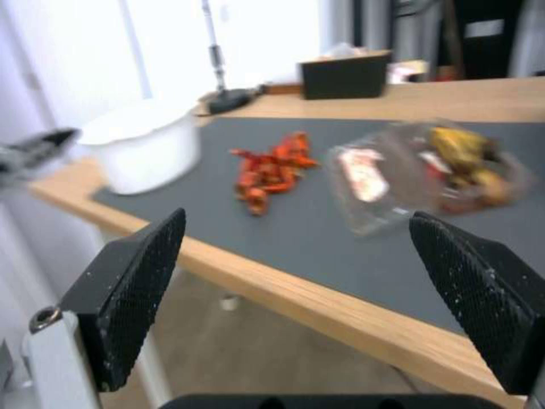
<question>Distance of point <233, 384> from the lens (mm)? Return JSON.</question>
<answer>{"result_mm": 1160}</answer>
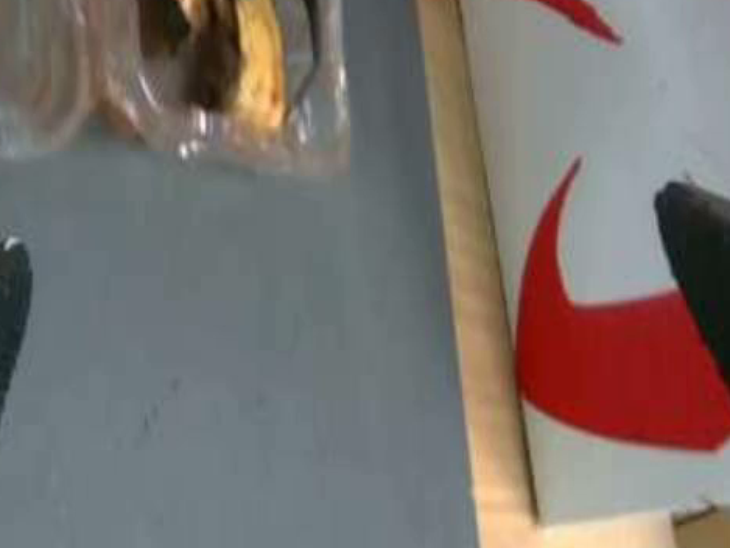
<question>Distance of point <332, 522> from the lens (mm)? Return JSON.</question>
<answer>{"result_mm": 252}</answer>
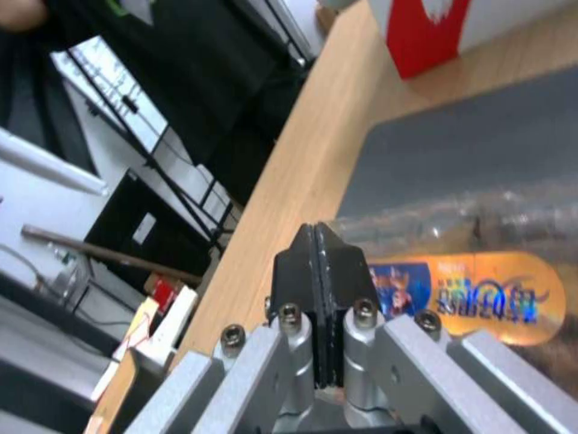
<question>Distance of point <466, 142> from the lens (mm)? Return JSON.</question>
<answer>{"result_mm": 245}</answer>
